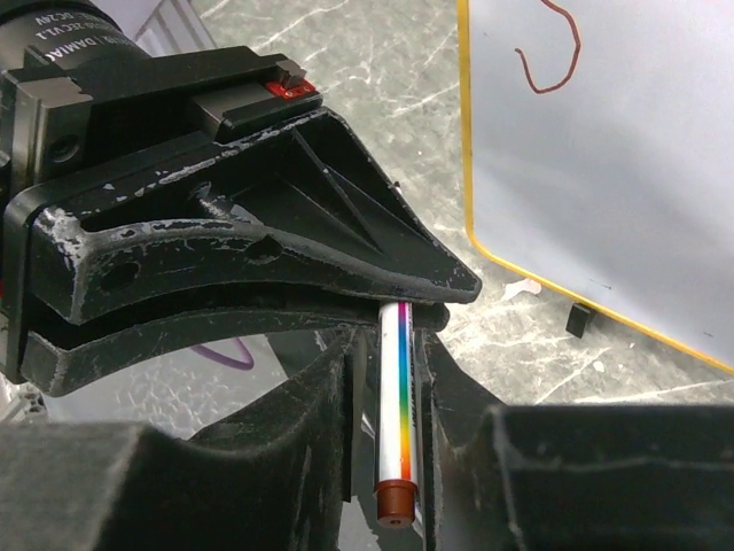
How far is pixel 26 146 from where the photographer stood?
0.307 feet

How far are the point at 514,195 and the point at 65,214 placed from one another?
273mm

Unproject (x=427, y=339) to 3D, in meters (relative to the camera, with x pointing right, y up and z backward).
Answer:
(0.016, -0.016, -0.128)

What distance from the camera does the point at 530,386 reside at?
1.270ft

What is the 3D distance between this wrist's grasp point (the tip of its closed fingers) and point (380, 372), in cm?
1.8

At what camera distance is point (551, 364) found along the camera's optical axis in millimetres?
379

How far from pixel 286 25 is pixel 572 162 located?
388 mm

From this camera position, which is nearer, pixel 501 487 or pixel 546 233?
pixel 501 487

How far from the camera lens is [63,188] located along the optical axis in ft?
0.318

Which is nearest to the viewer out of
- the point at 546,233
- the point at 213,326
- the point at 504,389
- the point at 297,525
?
the point at 297,525

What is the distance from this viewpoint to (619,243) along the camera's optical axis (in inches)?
11.26

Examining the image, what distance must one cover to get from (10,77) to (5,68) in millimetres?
42

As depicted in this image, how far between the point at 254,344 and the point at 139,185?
17.29 inches

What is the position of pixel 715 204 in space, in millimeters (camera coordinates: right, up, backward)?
(170, 34, -227)

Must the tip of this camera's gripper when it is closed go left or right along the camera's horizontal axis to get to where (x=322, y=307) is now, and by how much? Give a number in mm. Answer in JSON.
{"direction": "left", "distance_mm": 20}

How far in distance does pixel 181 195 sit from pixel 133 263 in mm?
20

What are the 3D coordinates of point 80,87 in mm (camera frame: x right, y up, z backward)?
(-55, 36, -100)

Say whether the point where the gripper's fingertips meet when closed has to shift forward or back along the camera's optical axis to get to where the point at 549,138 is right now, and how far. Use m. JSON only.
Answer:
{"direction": "forward", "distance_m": 0.118}

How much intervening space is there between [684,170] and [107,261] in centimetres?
24.3

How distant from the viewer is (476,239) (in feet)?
1.241

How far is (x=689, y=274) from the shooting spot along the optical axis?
26.6cm

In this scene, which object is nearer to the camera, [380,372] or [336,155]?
[380,372]

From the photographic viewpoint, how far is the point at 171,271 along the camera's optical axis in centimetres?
11.3

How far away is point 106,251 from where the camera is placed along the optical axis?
9.7cm

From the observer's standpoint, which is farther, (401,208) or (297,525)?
(401,208)

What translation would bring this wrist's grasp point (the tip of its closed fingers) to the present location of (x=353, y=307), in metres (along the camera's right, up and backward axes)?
(-0.011, 0.008, -0.004)

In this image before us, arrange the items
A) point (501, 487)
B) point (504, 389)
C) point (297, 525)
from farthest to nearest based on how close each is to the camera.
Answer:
point (504, 389) → point (297, 525) → point (501, 487)
